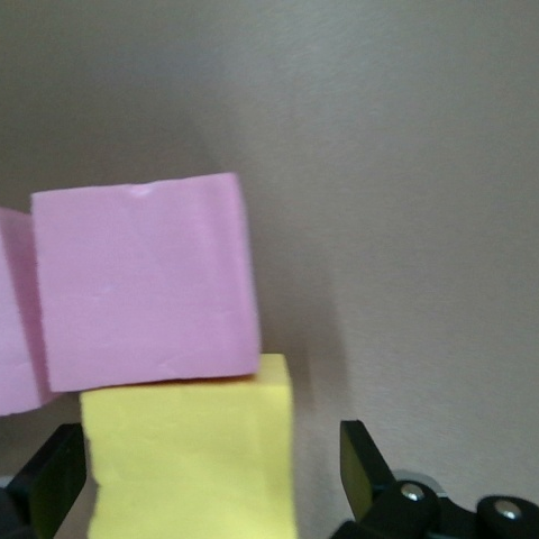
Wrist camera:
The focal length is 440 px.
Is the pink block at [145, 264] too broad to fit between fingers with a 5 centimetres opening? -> Yep.
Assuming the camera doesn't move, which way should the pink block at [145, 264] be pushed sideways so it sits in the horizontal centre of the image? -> Right.
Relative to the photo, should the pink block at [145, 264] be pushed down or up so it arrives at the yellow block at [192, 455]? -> Down.
